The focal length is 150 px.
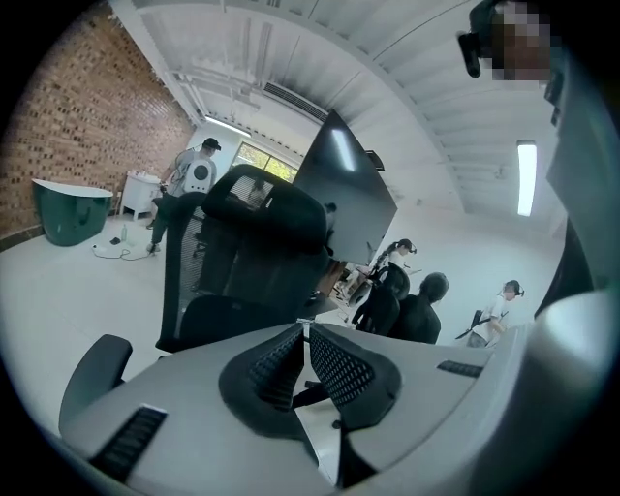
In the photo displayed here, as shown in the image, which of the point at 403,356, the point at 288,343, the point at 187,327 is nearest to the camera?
the point at 403,356

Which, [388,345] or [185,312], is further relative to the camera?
[185,312]

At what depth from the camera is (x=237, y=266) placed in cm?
39.4

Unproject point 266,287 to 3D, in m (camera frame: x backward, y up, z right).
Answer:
(-0.440, -0.131, -0.136)

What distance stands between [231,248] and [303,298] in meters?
0.30

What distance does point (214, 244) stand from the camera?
36.0 centimetres

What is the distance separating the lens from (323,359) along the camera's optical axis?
8.1cm

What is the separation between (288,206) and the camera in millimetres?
403

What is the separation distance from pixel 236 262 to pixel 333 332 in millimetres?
379

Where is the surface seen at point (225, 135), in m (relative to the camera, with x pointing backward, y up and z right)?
(-2.697, 2.632, -2.019)

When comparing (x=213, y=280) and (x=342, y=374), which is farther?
(x=213, y=280)

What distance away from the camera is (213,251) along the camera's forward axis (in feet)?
1.19

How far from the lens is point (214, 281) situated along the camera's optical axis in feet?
1.21

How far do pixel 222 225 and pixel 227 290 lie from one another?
7.38 inches

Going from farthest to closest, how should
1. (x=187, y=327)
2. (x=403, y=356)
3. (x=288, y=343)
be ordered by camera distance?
(x=187, y=327) > (x=288, y=343) > (x=403, y=356)

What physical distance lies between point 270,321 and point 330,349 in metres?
0.45

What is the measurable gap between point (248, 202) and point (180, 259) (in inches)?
9.67

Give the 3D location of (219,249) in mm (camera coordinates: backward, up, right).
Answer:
(-368, -11, -252)

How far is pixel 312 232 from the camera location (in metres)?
0.44

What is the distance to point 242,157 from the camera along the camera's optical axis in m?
3.12

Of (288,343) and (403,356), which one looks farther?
(288,343)

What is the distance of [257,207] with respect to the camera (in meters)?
0.37

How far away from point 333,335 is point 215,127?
14.155ft
